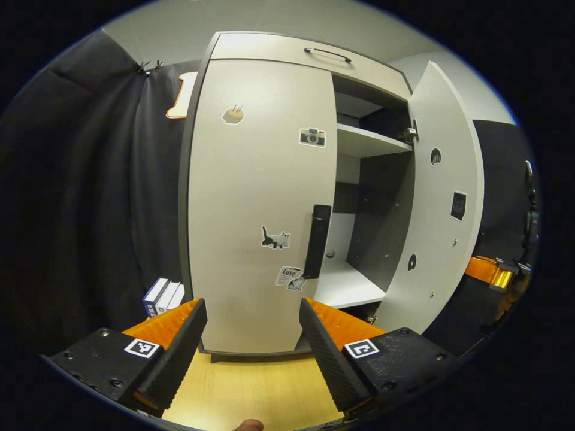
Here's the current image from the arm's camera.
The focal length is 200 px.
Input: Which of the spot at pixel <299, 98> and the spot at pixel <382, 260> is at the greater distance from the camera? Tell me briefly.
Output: That would be the spot at pixel <382, 260>.
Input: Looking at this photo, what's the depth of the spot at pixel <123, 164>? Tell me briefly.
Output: Looks like 524 mm.
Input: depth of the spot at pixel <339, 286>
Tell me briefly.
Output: Around 520 mm.
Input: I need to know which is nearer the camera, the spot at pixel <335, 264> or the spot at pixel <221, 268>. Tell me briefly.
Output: The spot at pixel <221, 268> is closer.
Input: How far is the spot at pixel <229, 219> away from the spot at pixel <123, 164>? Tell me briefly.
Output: That's roughly 636 mm.
